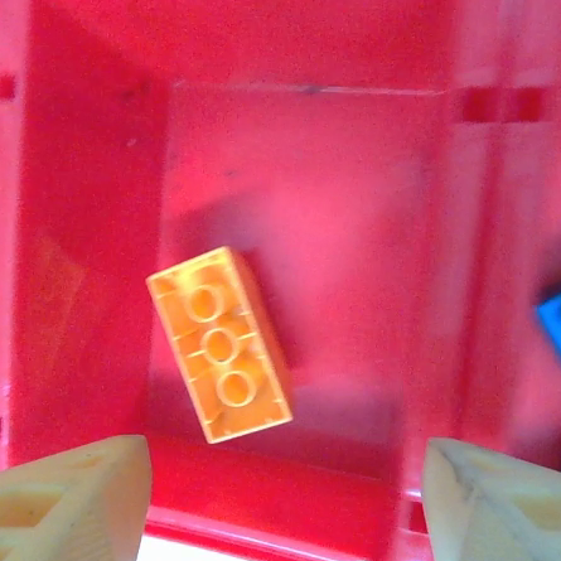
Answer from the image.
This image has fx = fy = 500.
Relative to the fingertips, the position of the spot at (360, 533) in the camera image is lower.
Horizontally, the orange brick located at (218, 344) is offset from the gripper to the left.
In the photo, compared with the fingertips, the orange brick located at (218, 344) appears higher.
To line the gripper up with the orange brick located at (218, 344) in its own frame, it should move 0.02 m left and 0.03 m down.
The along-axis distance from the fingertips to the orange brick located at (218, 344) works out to 0.08 m.
